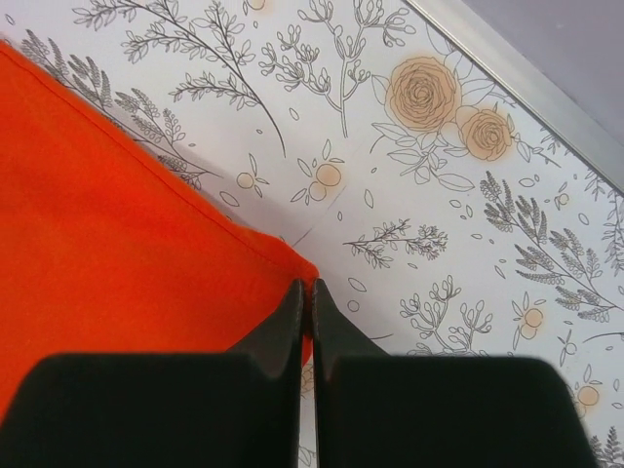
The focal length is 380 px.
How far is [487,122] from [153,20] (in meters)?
0.178

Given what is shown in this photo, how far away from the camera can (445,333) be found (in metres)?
0.207

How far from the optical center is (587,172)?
210 millimetres

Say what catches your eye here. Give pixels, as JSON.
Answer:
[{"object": "cloth", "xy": [305, 292]}]

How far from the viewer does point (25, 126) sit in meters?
0.176

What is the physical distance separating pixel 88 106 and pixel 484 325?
23.2 cm

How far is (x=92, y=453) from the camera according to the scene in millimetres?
29

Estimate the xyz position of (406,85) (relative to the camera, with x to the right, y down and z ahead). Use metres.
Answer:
(0.049, -0.080, 0.198)

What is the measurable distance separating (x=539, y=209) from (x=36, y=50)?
0.269m

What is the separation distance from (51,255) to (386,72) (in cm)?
18.7

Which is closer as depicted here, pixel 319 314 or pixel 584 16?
pixel 319 314

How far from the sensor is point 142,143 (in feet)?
0.617

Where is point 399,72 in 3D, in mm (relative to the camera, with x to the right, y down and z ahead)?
(45, -86, 198)

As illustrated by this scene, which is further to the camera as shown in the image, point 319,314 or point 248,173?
point 248,173

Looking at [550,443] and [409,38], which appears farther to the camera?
[409,38]

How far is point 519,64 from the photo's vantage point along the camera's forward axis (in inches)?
8.01

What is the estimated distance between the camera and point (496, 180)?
0.674ft

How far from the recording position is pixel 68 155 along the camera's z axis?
0.176 metres
